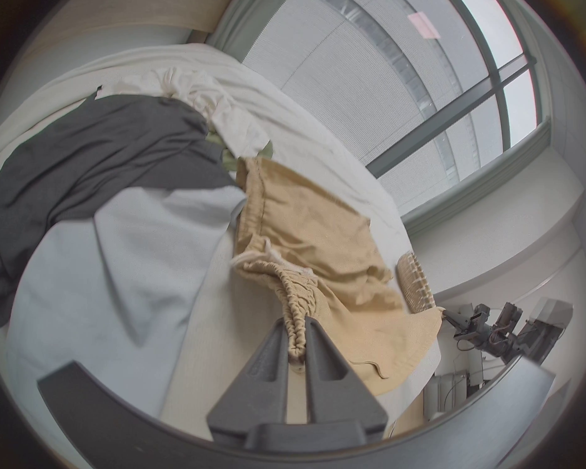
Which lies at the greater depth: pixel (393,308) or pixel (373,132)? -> Pixel (373,132)
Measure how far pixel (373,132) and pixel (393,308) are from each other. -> 52.6 inches
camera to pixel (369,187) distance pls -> 34.2 inches
